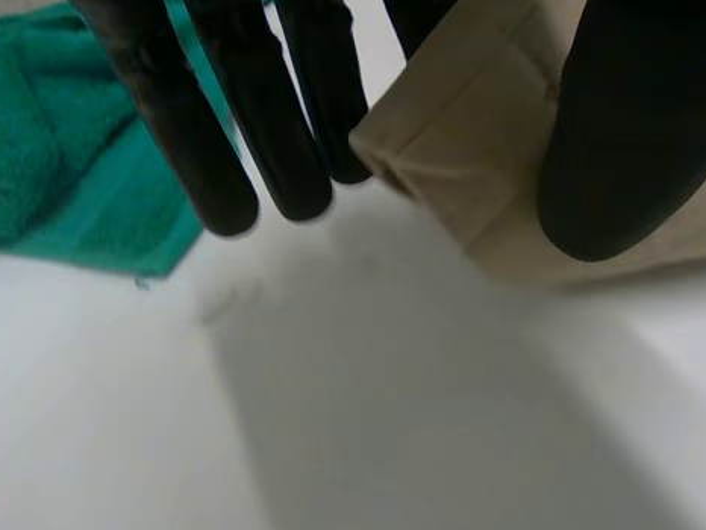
> How far away from the viewer does pixel (618, 311) sit (cm)? Just the number.
14.8
> Guess how far pixel (135, 441) is from the lens. Use cm. Just the number.
17.8
> Give the depth of pixel (364, 211) relative to the camera. Use cm. Just the number.
20.6
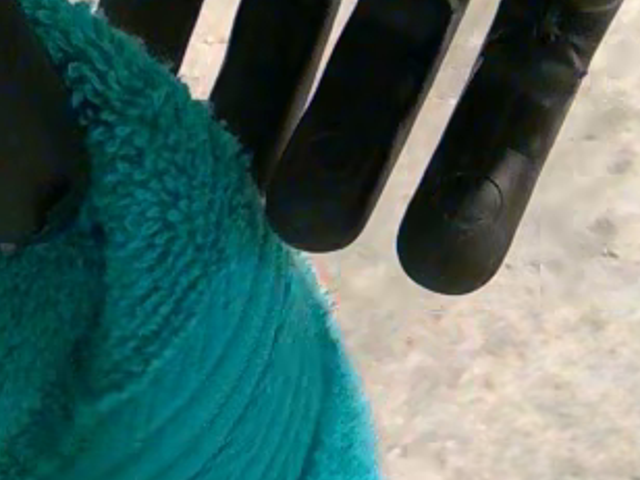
> How far away from the viewer does pixel (433, 360) sit (cm)? Just the number.
65.3
> Guess how far pixel (331, 219) is from the lens. Use cm. Just the number.
12.2
> Give the depth of pixel (400, 441) relative to the camera. Use cm. Just the number.
65.2
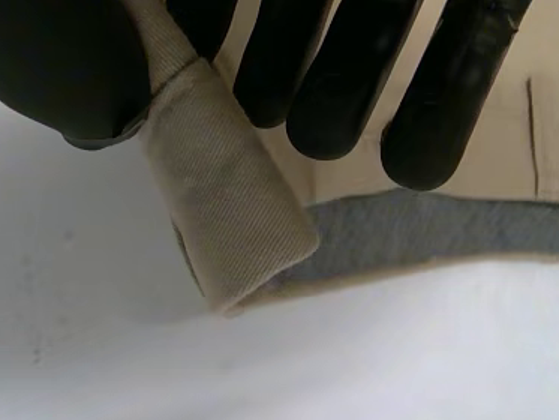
> How far away from the viewer does pixel (149, 194) sit (cm)? Just the number.
20.2
> Guess how far pixel (351, 186) is from the lens. Use cm. Just the number.
23.5
> Give the depth of pixel (486, 341) relative to the camera. Use cm. Just the number.
26.0
